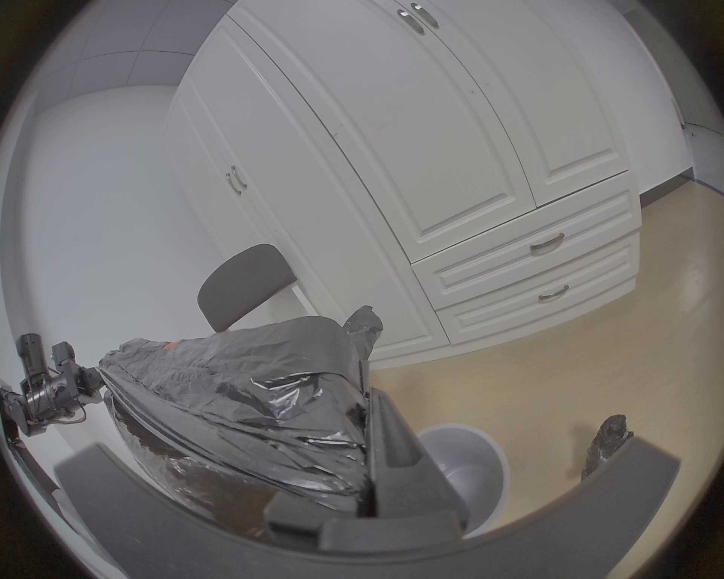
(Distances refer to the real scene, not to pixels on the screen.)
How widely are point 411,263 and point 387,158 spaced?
1.021ft

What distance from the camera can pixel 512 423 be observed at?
397 mm

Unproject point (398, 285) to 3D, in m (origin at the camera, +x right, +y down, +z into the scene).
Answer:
(0.123, -0.018, 0.647)

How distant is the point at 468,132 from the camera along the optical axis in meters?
0.362

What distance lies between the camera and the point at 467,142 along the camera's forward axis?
37.7cm

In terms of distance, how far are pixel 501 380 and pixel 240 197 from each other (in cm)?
117.0

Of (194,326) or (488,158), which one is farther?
(194,326)

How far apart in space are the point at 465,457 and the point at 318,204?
31.57 inches

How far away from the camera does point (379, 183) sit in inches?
19.66

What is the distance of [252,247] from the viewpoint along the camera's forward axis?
2.174ft

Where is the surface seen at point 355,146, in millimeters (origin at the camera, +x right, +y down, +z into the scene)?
(-18, -395, 463)

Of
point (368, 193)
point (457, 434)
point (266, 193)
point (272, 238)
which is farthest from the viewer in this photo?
point (272, 238)

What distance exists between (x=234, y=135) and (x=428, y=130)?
2.224 feet

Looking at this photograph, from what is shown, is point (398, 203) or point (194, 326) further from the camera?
point (194, 326)

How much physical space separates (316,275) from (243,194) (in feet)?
1.444

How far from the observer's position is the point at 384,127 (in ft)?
1.366

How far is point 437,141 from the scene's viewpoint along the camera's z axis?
400 millimetres

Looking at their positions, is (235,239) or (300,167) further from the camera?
(235,239)

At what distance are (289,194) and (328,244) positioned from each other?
219mm

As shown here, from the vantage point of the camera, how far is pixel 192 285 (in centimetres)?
81.1

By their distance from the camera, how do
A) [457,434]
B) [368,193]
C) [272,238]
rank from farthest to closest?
[272,238] > [368,193] > [457,434]

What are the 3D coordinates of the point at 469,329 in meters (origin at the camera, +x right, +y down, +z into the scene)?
(0.387, 0.140, 0.646)

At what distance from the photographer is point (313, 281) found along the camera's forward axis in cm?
75.5
